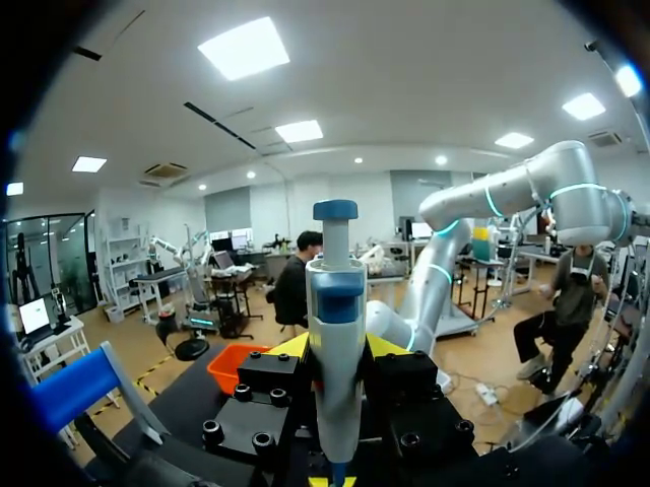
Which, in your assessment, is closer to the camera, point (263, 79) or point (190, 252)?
point (263, 79)

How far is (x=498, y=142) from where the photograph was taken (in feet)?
9.031

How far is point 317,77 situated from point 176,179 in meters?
3.756

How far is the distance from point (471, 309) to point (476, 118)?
2.682 meters

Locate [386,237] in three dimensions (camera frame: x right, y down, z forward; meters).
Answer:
(1.257, -0.402, 5.245)

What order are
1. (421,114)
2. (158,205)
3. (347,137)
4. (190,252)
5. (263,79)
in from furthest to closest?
(158,205) → (347,137) → (190,252) → (421,114) → (263,79)

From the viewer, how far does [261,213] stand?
537.2 cm

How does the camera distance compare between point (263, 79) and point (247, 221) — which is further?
point (247, 221)

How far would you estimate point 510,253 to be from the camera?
7.674ft

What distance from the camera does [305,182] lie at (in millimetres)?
5082

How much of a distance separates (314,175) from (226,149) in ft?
8.189

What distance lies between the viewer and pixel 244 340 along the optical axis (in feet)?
7.148

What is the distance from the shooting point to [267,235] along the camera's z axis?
17.779 ft

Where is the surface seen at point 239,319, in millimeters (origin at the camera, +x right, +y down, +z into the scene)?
(-1337, 902, 2689)

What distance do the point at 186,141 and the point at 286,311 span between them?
2721 mm

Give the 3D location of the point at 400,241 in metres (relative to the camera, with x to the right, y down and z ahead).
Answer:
(1.520, -0.285, 4.898)

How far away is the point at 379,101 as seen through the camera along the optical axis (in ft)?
6.776

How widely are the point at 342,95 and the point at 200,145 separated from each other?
7.144 ft

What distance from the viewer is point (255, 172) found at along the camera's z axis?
4.205m

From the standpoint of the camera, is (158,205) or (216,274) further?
(158,205)

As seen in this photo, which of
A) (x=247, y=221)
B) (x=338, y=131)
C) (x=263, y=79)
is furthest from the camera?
(x=247, y=221)

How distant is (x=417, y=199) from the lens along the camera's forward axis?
5069mm

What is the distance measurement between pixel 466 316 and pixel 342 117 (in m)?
2.926
